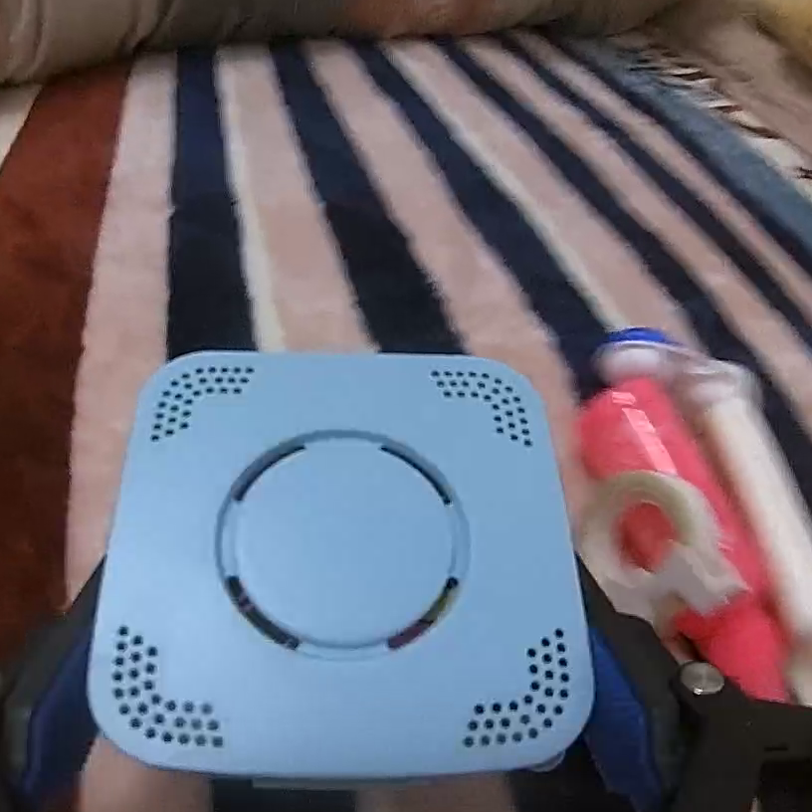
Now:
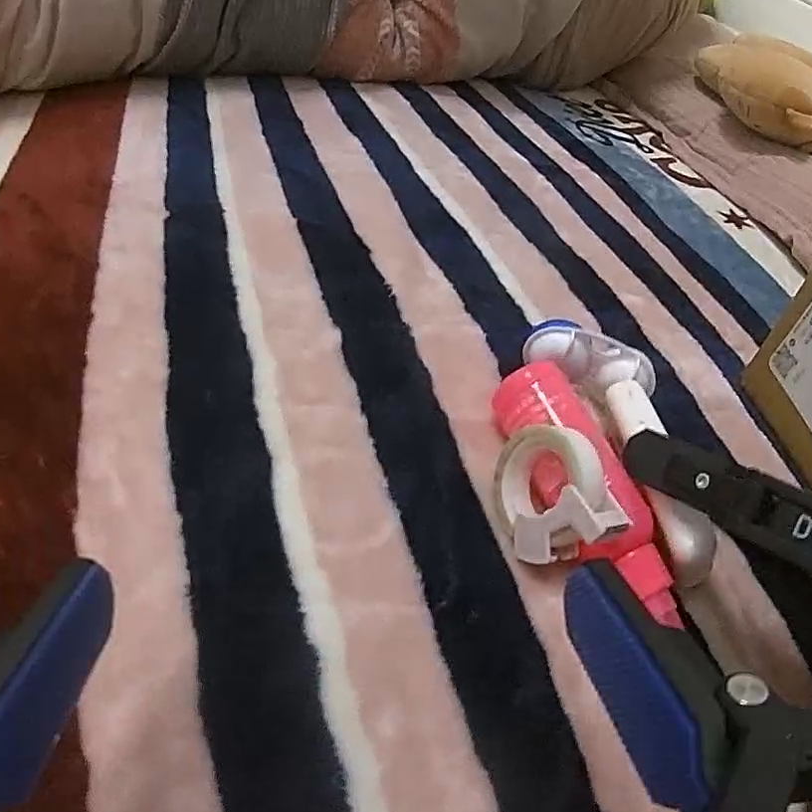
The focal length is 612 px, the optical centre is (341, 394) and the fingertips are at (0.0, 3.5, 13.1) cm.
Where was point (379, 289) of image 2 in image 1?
[423, 288]
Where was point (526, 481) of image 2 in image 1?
[618, 531]
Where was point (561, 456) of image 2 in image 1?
[664, 507]
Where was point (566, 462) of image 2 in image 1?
[670, 514]
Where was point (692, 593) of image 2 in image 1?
[800, 663]
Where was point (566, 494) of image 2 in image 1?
[670, 553]
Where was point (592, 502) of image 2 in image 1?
[705, 565]
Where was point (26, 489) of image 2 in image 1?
[9, 578]
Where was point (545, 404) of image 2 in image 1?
[643, 442]
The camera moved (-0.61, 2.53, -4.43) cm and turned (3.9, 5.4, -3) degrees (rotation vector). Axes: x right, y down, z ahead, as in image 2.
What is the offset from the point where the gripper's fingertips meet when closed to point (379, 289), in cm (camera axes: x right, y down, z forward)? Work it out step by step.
In image 1: (423, 288)
Lens distortion: small
Without the rotation = (423, 288) rotated by (-3.9, -5.4, 3) degrees = (369, 334)
Parallax in y = 334 − 289 = 45 px
Pixels from centre = 334 − 394 = -60 px
Depth = (focal length × move down − pixels from centre × move ahead) ÷ parallax = (612 × 2.53 − (-60) × (-4.43)) ÷ 45 = (1548.36 − 265.8) ÷ 45 = 1282.56 ÷ 45 = 28.5 cm
Right of the camera = (x − centre x) × depth ÷ focal length = (379 − 341) × 28.5 ÷ 612 = 1.8 cm
Down from the camera = (y − centre y) × depth ÷ focal length = (289 − 394) × 28.5 ÷ 612 = -4.9 cm
Offset = (right, down, depth) − fingertips = (1.8, -4.9, 28.5) − (0.0, 3.5, 13.1) = (1.8, -8.4, 15.4) cm
Between the fingers? no
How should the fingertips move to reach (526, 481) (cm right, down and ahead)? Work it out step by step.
In image 1: (618, 531)
Lens distortion: too large to triangulate
Depth ≈ 20.1 cm
Right of the camera ≈ 6.3 cm
Down from the camera ≈ 3.0 cm
Offset = (right, down, depth) − fingertips = (6.3, 3.0, 20.1) − (0.0, 3.5, 13.1) = (6.3, -0.5, 7.0) cm
Between the fingers? no
